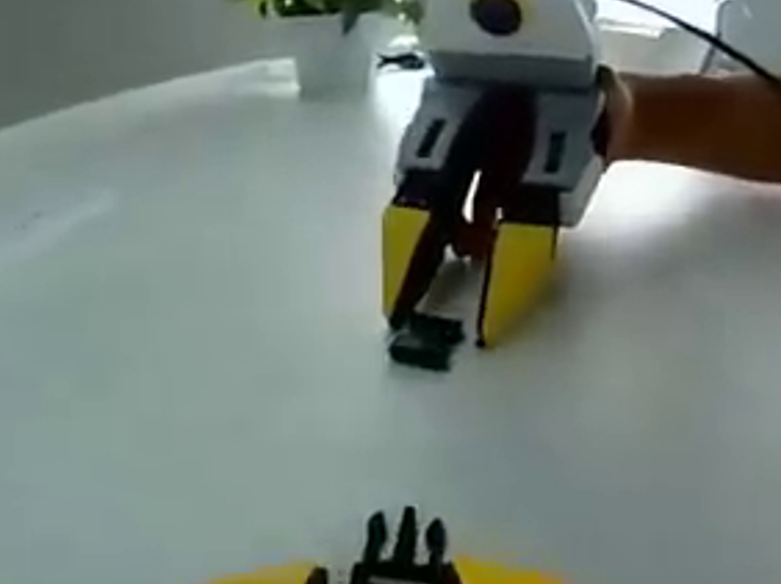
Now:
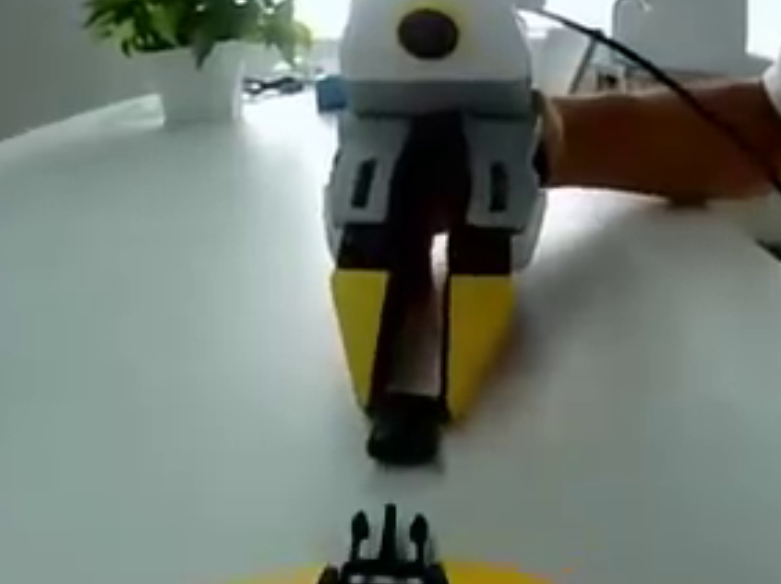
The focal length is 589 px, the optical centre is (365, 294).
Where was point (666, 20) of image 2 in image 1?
[765, 23]
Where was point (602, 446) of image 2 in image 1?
out of view
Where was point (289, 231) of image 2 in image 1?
hidden
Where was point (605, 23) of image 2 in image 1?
[711, 25]
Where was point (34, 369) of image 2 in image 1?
[282, 288]
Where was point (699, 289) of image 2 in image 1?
out of view
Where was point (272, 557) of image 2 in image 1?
[592, 439]
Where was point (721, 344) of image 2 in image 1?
out of view
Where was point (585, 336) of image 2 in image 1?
[766, 294]
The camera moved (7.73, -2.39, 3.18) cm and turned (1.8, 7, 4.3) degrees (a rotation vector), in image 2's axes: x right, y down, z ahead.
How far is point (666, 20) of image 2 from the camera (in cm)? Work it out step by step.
In image 1: (765, 23)
Lens distortion: too large to triangulate
Depth by eye ≈ 179.9 cm
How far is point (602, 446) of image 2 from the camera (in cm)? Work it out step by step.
In image 1: out of view, so can't triangulate
Depth by eye ≈ 17.6 cm
